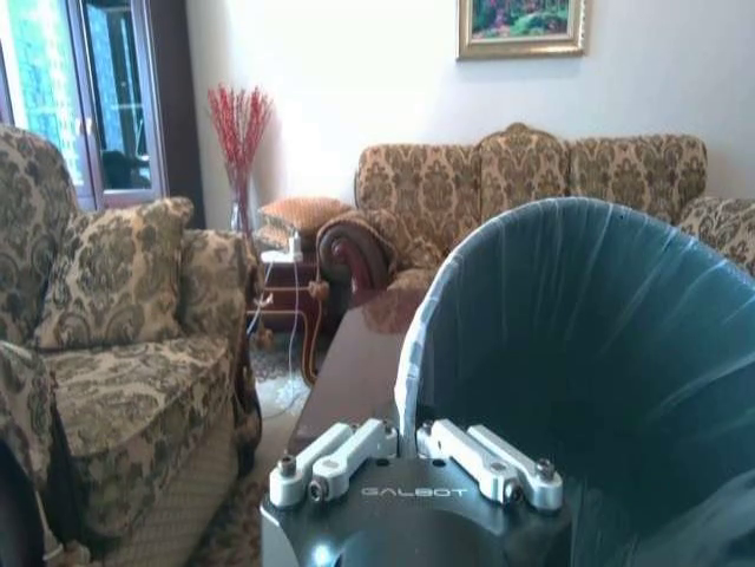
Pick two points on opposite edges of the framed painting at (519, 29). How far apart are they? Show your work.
Actual size: about 78.9 cm
Edges: (459, 29), (584, 29)
Size in pixels = 584 - 459 = 125 px
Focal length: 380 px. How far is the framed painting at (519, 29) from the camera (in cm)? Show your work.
Distance = focal length * actual size / size in pixels = 380 * 78.9 / 125 = 239.9 cm
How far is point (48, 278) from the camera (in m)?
1.22
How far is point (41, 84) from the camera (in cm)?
230.0
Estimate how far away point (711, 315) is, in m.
0.22
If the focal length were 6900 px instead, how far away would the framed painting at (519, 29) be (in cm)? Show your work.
Distance = focal length * actual size / size in pixels = 6900 * 78.9 / 125 = 4355.3 cm
